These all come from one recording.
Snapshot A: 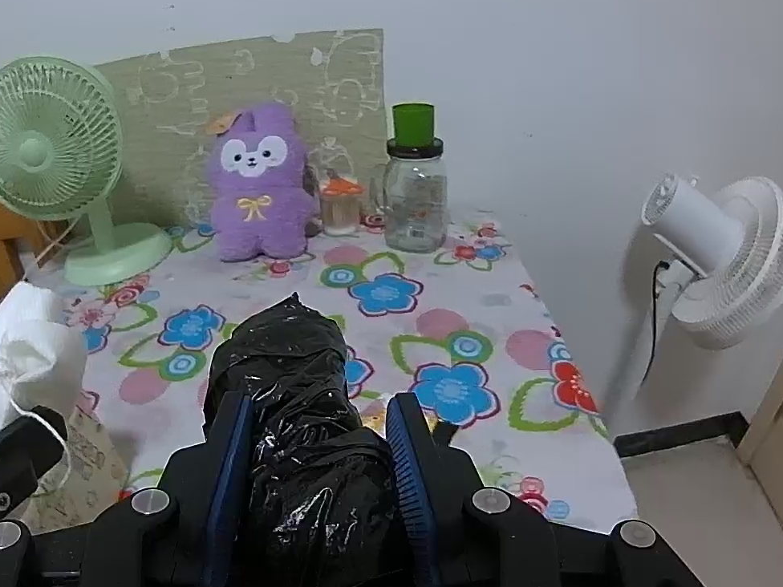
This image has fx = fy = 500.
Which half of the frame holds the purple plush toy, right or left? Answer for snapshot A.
Left
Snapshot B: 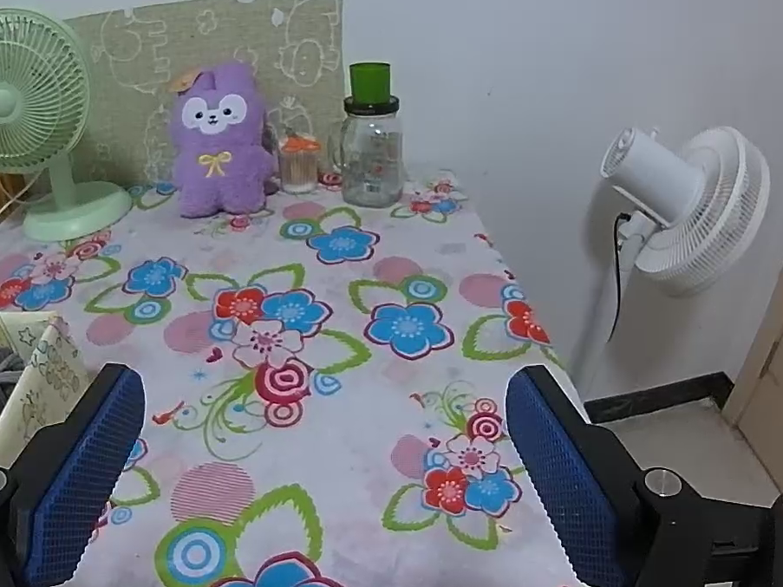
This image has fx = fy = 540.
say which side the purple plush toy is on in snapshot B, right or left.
Left
